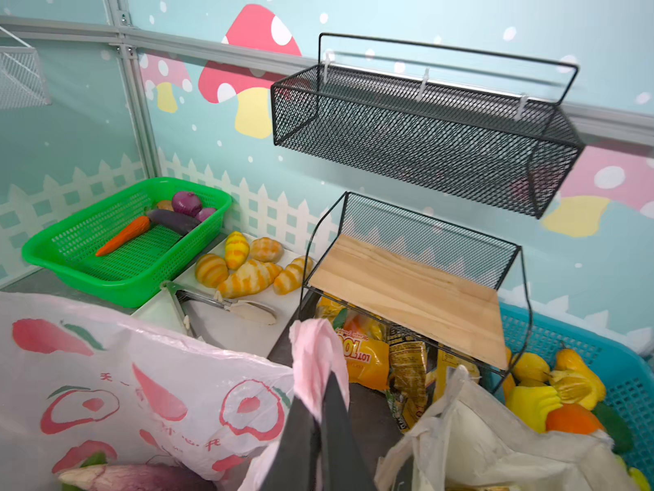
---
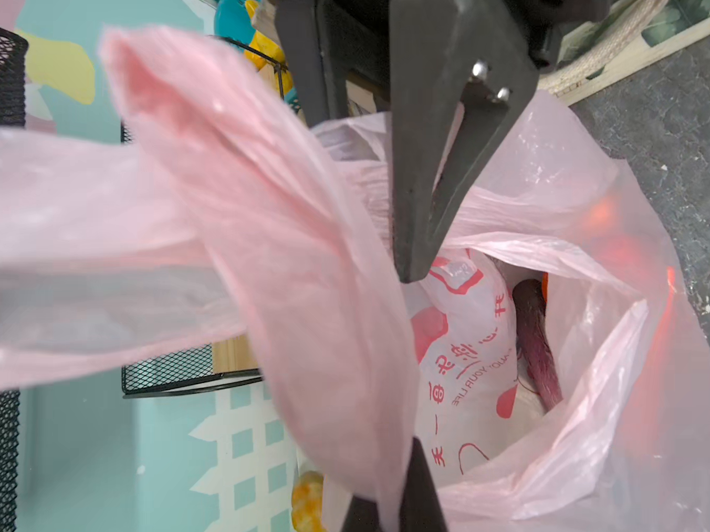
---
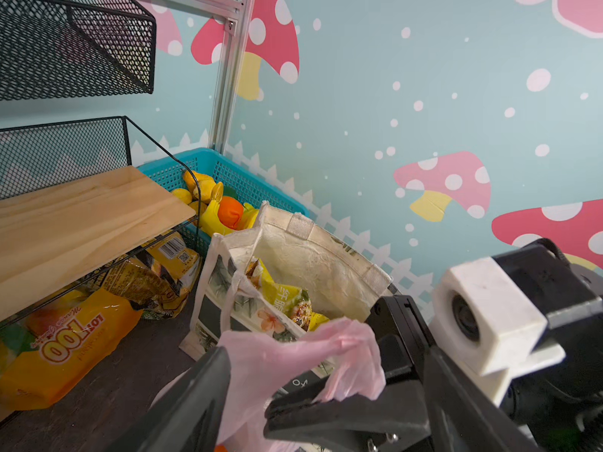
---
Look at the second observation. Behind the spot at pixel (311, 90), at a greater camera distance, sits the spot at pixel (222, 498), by 15.1 inches.
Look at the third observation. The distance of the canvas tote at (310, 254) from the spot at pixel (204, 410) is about 14.4 inches.
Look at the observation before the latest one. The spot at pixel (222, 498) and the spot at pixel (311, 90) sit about 20.9 inches from each other.
